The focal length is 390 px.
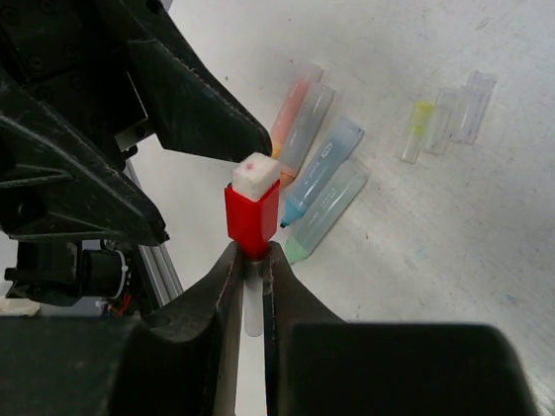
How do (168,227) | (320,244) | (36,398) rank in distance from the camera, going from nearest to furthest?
(36,398) → (320,244) → (168,227)

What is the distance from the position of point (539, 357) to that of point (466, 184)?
9.7 centimetres

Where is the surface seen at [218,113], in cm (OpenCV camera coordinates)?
(-2.3, -3.7, 15.2)

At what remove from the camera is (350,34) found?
1.036ft

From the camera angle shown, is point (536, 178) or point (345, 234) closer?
point (536, 178)

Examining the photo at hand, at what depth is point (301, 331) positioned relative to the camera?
0.131 ft

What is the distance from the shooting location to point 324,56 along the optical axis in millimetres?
332

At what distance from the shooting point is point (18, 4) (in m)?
0.145

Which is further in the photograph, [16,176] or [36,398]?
[16,176]

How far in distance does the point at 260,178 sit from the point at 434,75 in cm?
20.1

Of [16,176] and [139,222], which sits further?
[16,176]

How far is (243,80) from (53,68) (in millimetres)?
278

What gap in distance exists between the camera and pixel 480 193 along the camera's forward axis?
0.728 ft

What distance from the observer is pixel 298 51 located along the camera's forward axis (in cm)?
36.0

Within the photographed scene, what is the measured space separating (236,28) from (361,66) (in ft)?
0.683

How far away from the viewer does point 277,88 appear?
37.3cm

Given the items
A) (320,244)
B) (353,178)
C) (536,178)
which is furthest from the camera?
(320,244)

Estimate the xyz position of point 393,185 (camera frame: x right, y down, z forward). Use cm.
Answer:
(7.9, -1.5, 26.4)

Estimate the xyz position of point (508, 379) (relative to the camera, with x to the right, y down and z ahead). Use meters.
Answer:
(0.019, 0.014, 0.032)

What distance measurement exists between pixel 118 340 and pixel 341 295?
25.3 centimetres

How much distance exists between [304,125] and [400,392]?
30.2 cm

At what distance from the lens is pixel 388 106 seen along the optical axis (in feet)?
0.912

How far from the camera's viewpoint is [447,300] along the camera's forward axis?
22.5 centimetres
